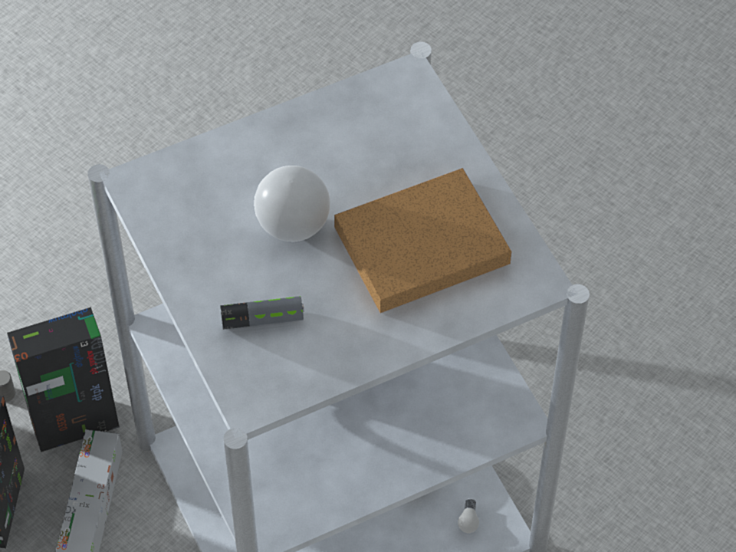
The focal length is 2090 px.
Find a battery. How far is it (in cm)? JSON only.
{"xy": [261, 312], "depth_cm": 178.9}
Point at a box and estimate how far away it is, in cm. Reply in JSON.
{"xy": [422, 240], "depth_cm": 182.8}
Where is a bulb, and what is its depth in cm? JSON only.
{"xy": [468, 517], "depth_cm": 223.3}
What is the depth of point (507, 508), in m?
2.264
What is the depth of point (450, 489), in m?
2.277
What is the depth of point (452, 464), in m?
2.013
